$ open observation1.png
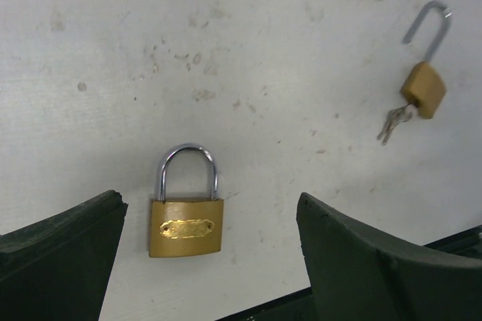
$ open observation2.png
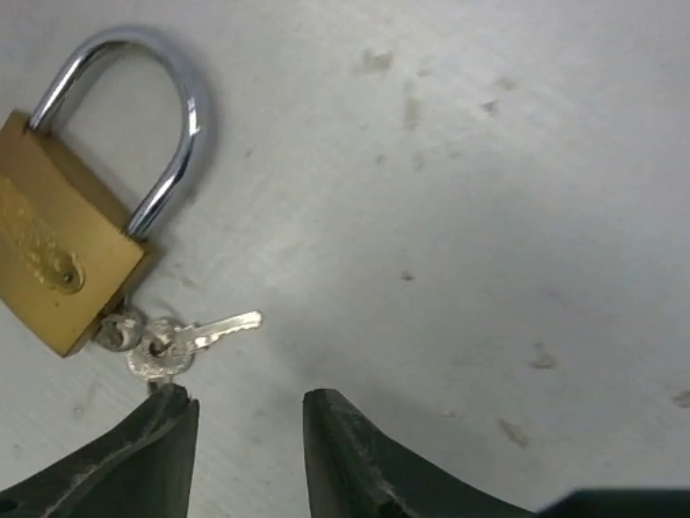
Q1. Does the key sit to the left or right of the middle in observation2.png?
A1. left

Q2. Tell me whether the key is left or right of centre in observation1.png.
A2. right

